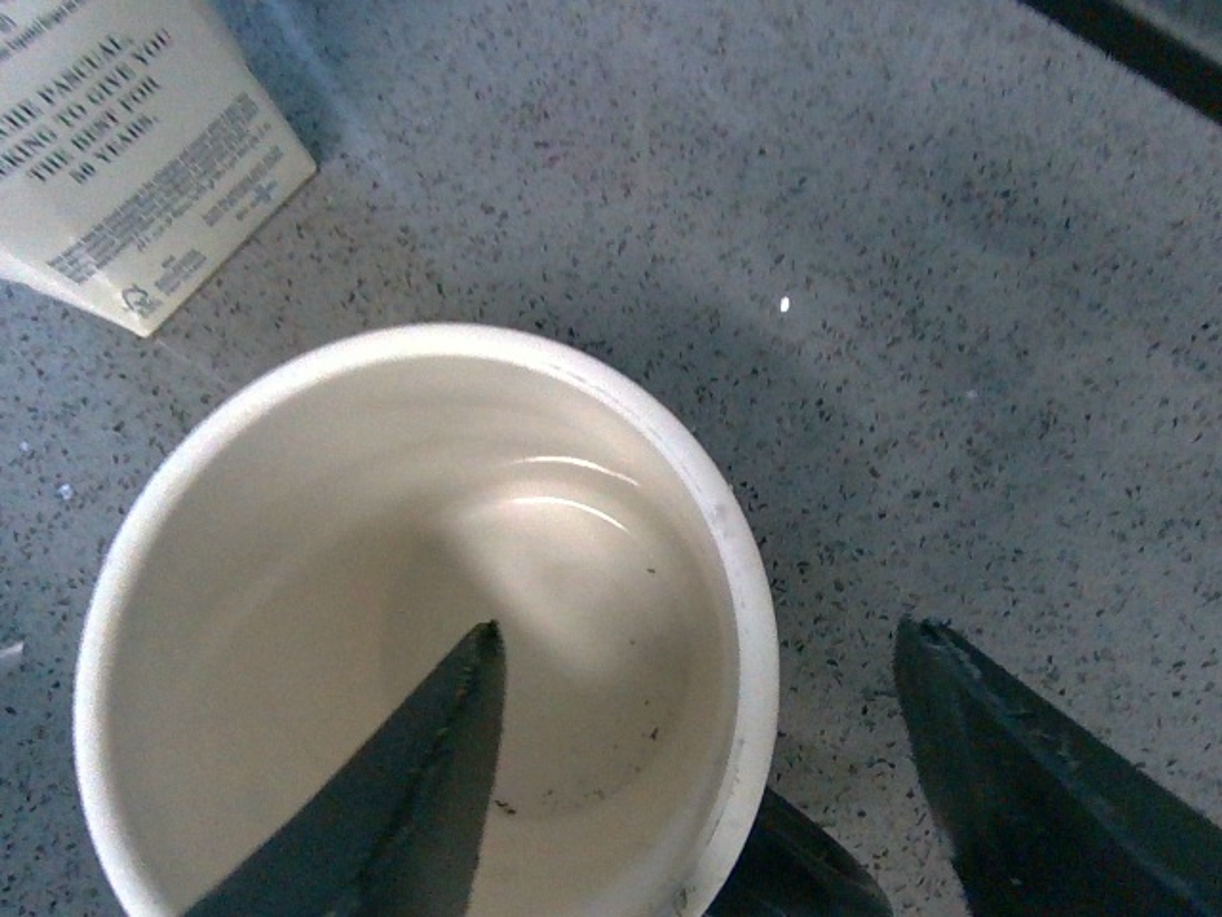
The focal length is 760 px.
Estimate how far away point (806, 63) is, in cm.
21.6
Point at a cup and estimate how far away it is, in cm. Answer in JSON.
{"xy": [239, 581], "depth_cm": 12.5}
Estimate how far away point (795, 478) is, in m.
0.188
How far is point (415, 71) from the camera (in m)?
0.228
